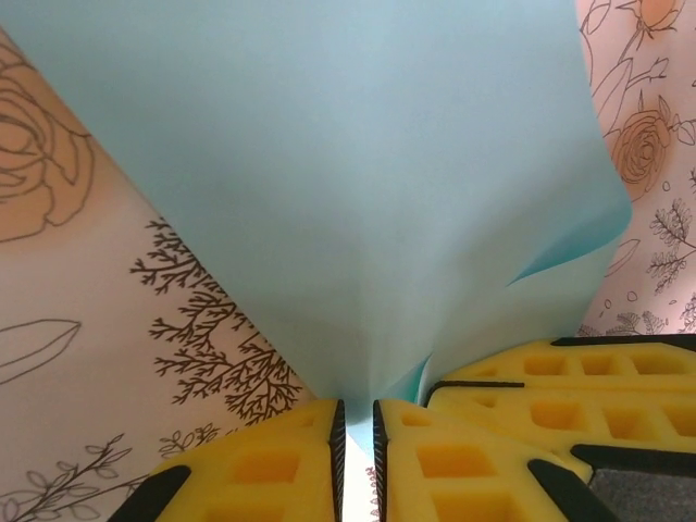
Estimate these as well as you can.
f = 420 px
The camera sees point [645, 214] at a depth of 13.0 centimetres.
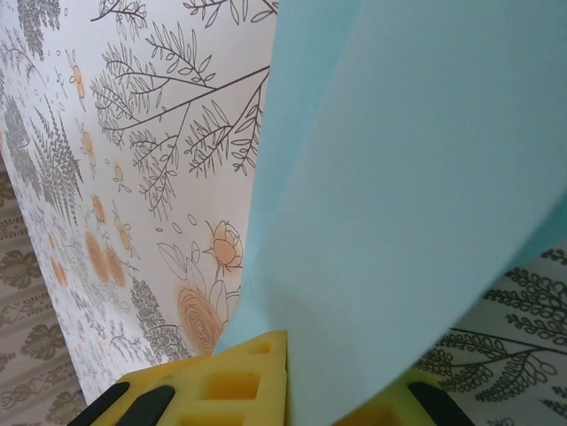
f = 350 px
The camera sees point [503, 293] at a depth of 6.0 centimetres.
